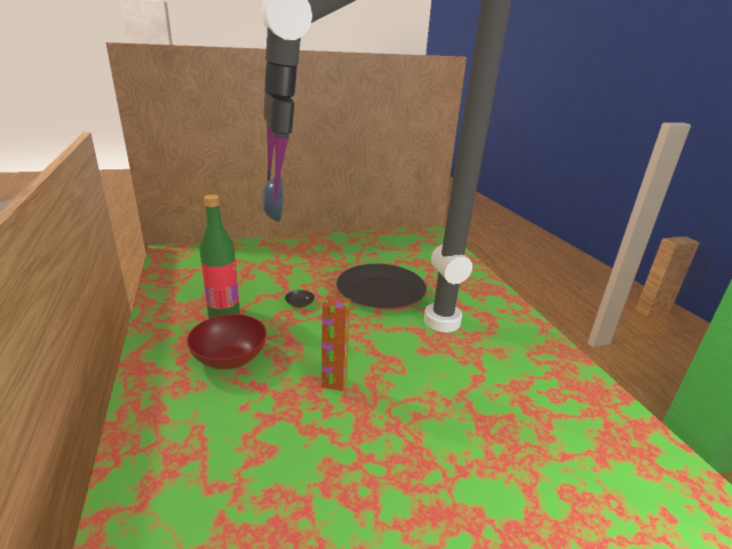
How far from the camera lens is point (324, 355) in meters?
0.89

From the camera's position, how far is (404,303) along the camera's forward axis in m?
1.21

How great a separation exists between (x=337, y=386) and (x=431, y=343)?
10.64 inches

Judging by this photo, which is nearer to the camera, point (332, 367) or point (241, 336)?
point (332, 367)

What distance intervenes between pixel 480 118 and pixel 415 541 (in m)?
0.74

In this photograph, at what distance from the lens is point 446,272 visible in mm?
1045

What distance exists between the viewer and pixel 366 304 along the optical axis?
118.5 centimetres

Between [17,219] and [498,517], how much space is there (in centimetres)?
91.5

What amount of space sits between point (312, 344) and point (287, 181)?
0.65 m

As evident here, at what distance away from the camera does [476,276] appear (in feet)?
4.57

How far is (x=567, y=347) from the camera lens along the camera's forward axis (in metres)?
1.10

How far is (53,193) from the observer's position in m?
0.96

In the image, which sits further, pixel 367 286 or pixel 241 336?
pixel 367 286

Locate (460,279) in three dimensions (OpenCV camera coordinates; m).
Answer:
(0.216, 0.012, 1.066)

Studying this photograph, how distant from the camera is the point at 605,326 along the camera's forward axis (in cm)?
249.2

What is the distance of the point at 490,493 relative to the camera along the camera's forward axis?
2.428ft

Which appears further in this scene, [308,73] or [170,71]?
[308,73]

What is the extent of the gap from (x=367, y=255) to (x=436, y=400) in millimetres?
654

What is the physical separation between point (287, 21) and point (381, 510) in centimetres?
75.5

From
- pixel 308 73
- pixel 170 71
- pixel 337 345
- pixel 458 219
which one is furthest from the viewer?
pixel 308 73

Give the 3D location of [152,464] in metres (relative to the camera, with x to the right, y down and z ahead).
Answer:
(-0.346, 0.309, 0.755)

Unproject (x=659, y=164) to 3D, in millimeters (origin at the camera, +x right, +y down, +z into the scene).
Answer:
(1305, -491, 2070)

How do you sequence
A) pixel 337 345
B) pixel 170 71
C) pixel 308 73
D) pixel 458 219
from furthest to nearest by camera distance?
pixel 308 73, pixel 170 71, pixel 458 219, pixel 337 345
